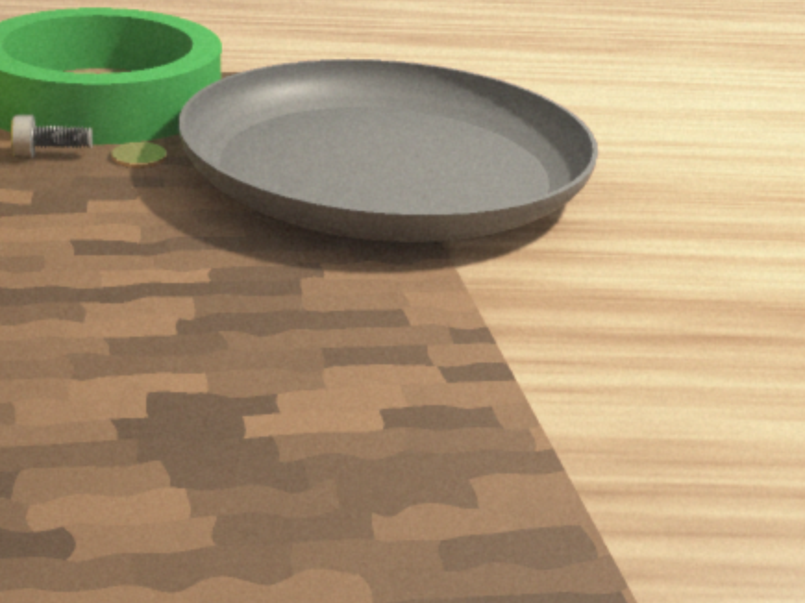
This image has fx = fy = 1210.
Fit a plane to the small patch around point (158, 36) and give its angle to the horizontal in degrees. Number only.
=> 90
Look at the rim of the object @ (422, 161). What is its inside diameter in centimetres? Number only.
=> 14.5
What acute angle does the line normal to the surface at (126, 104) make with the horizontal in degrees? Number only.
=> 0
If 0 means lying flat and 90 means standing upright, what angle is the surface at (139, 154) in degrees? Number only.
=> 1
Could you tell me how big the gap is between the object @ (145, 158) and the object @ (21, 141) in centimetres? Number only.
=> 0.8
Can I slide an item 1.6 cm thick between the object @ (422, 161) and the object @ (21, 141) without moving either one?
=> yep
